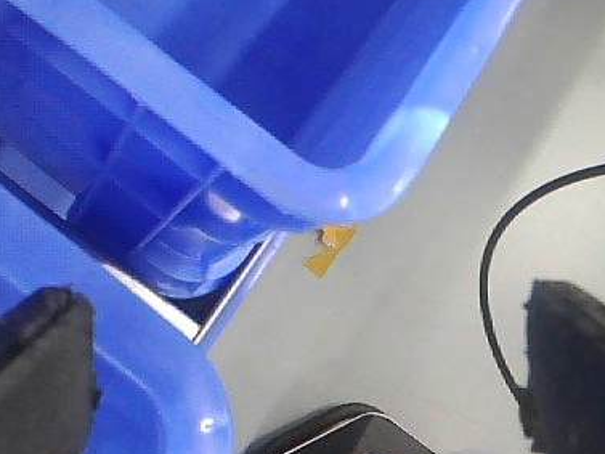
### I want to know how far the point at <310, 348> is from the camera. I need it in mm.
1173

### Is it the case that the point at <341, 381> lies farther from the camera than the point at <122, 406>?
yes

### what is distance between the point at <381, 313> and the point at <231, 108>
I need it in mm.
1033

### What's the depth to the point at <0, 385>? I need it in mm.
86

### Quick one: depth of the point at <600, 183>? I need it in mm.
1394

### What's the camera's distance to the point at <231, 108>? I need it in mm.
206

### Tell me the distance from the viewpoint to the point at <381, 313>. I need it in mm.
1217

